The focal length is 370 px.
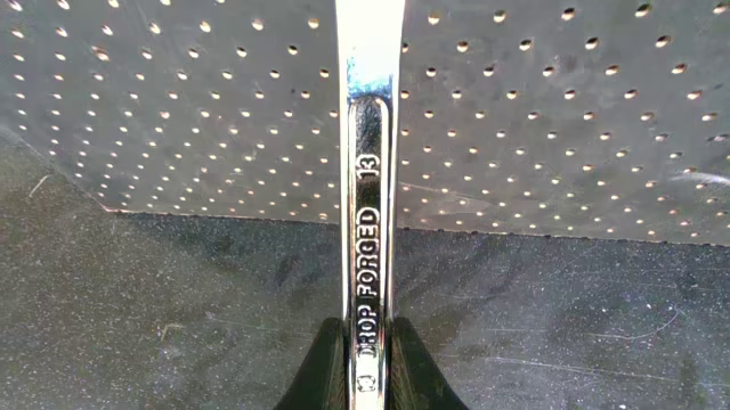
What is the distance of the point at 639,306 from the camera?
0.24 m

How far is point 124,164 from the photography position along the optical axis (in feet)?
0.89

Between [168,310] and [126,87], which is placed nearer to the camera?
[126,87]

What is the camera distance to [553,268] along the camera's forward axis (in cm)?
26.1

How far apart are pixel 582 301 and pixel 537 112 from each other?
14.3 cm

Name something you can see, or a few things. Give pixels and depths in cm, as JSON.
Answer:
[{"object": "shiny steel wrench", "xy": [367, 205], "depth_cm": 7.8}]

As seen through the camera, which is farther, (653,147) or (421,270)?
(421,270)

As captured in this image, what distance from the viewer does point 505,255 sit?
0.886 feet

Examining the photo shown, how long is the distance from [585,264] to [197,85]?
276 millimetres

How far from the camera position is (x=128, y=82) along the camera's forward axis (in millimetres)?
204

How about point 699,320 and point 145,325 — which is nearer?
point 699,320

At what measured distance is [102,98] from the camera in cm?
21.7

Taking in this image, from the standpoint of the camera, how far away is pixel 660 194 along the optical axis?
0.22 m

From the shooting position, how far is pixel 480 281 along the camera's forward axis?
0.863 ft

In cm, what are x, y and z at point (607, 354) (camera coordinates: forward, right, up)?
(23.0, 15.7, -9.3)

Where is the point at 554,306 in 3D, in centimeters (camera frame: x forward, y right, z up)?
(24.8, 13.4, -6.8)

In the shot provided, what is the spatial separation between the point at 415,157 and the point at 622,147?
4.29 inches

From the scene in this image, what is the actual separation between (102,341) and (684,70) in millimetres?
386
